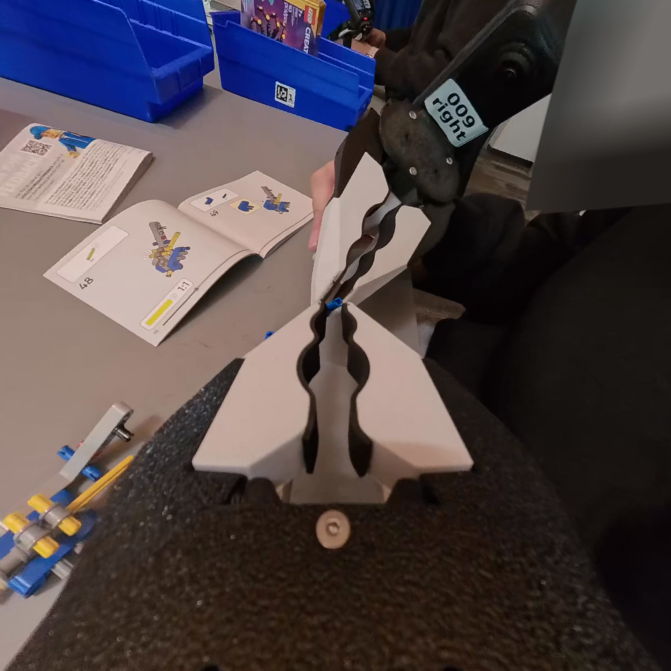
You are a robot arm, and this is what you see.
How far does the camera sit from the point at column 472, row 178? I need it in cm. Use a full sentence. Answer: In camera coordinates, the point at column 472, row 178 has a depth of 273.5 cm.
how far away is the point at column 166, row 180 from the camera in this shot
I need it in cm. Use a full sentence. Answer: From where the picture was taken, the point at column 166, row 180 is about 30.8 cm away.
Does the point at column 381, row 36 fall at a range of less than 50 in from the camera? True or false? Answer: true
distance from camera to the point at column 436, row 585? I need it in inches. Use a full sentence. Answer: The point at column 436, row 585 sits 1.7 in from the camera.
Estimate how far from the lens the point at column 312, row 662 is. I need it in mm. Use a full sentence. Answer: The point at column 312, row 662 appears at a camera distance of 37 mm.
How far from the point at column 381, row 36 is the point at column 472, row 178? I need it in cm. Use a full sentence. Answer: In the real scene, the point at column 472, row 178 and the point at column 381, row 36 are separated by 232.0 cm, point to point.
